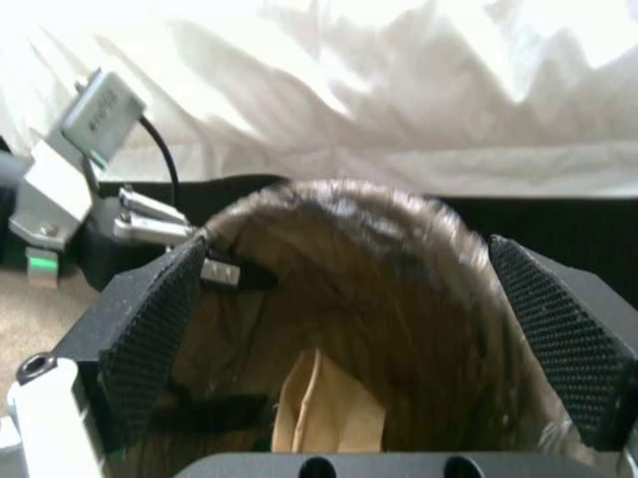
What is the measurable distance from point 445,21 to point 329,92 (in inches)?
4.40

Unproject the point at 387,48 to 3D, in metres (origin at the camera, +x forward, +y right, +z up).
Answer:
(0.281, 0.059, 0.124)

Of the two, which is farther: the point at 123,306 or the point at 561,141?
the point at 561,141

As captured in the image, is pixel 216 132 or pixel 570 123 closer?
pixel 570 123

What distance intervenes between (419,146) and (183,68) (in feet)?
0.848

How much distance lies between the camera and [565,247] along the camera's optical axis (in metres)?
0.319

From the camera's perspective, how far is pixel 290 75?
32.1 cm

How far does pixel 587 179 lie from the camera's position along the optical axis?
27.7cm

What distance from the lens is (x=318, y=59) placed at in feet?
1.012

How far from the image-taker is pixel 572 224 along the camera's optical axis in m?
0.305

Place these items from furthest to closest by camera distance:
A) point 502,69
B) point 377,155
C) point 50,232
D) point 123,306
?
point 377,155
point 502,69
point 50,232
point 123,306

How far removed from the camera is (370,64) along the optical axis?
0.957 feet

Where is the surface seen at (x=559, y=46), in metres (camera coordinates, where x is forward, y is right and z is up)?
(0.240, 0.180, 0.108)

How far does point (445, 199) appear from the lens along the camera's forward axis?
1.093 feet

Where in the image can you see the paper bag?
(325, 404)

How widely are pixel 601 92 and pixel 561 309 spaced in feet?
0.783

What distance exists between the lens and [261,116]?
35.0cm

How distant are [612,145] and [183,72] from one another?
0.405 metres
